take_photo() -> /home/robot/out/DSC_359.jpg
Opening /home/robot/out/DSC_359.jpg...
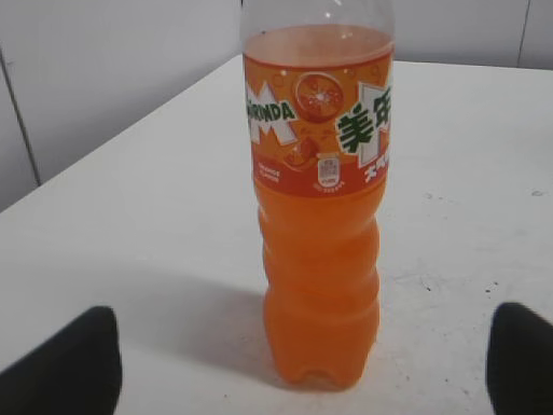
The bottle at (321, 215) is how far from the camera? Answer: The depth is 0.213 m.
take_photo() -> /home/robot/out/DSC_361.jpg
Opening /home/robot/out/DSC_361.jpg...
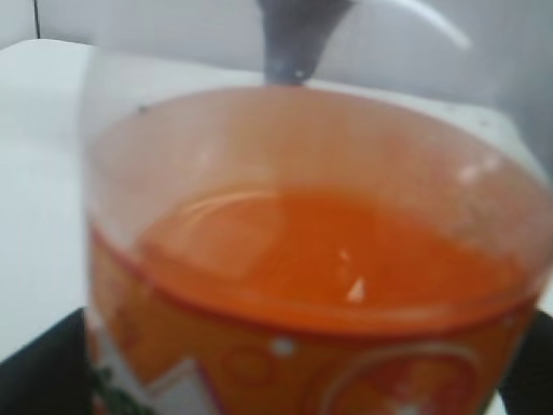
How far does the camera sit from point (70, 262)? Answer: 0.296 m or so.
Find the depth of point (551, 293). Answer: Its depth is about 0.327 m.
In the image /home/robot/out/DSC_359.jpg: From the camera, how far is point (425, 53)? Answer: It's 0.705 m away.
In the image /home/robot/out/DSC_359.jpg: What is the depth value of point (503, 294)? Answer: Somewhere near 0.316 m.
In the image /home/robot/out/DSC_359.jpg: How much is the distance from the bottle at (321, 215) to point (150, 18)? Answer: Looks like 0.469 m.
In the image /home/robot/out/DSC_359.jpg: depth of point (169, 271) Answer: It's 0.344 m away.
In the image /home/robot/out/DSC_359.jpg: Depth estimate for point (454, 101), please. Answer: Depth: 0.567 m.
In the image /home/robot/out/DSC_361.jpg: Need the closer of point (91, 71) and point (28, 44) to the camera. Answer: Should be point (91, 71).
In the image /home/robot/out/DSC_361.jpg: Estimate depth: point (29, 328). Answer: It's about 0.254 m away.
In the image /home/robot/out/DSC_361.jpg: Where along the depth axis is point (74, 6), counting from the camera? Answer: I'd say 0.626 m.
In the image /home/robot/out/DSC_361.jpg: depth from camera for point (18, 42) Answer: Around 0.623 m.
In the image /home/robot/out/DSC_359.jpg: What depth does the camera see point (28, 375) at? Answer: Its depth is about 0.081 m.
